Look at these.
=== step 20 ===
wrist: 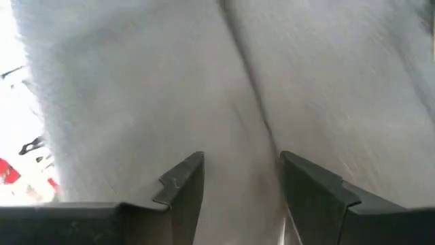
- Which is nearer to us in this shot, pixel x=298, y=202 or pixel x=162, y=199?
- pixel x=162, y=199
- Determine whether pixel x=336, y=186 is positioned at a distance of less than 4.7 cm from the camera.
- nope
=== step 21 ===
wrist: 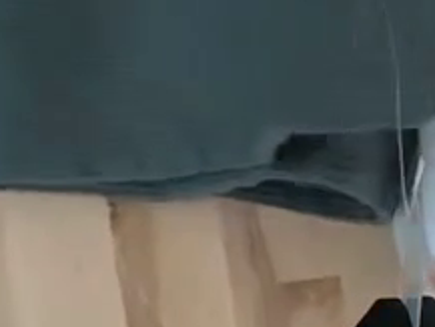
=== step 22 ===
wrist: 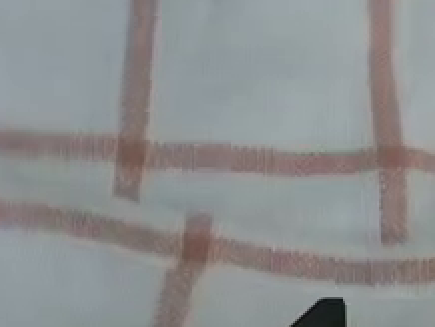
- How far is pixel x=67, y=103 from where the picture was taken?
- around 17.3 cm
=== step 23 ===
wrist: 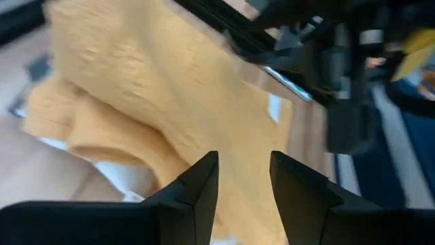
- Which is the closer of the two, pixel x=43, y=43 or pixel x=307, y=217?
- pixel x=307, y=217
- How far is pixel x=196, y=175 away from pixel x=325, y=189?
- around 4.2 cm
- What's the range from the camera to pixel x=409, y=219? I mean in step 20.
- around 4.0 cm
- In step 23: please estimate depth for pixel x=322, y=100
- around 44.4 cm
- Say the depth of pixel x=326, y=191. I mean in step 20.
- around 6.6 cm
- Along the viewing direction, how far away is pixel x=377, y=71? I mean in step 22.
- around 18.4 cm
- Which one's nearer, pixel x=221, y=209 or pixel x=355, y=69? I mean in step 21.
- pixel x=355, y=69
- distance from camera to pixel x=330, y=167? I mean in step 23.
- around 37.2 cm
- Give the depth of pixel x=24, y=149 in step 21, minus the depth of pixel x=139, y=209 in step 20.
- 21.4 cm
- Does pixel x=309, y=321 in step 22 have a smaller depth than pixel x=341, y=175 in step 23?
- yep
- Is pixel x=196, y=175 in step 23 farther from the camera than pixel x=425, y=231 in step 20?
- yep
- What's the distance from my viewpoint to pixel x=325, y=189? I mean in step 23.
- around 6.6 cm
